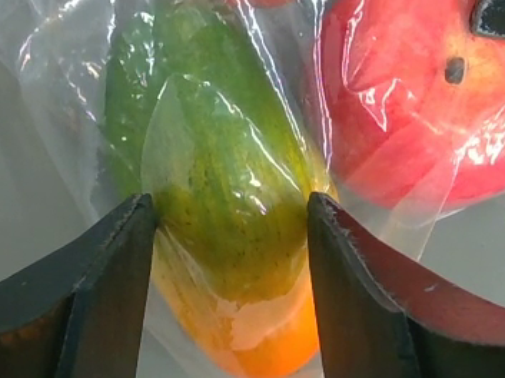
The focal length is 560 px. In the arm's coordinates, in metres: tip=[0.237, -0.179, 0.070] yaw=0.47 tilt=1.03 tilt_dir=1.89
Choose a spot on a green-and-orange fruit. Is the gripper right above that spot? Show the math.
Green-and-orange fruit: pixel (218, 179)
Going straight down, the gripper lands at: (228, 207)
Offset right in the picture ≈ -0.003 m
Offset up in the picture ≈ 0.007 m
Picture right, in the arm's axes = (cos(yaw), sin(yaw)) = (cos(0.47), sin(0.47)) = (0.892, 0.453)
Picture up, in the arm's axes = (-sin(yaw), cos(yaw)) = (-0.453, 0.892)
Move = offset right × picture right + offset up × picture up = -0.003 × (0.892, 0.453) + 0.007 × (-0.453, 0.892) = (-0.006, 0.005) m
Goal = tip + move = (0.237, -0.179) + (-0.006, 0.005) = (0.231, -0.174) m
Distance to move = √((-0.006)² + 0.005²) = 0.008 m
Lined up (within 0.02 m)? 0.008 < 0.02, so yes
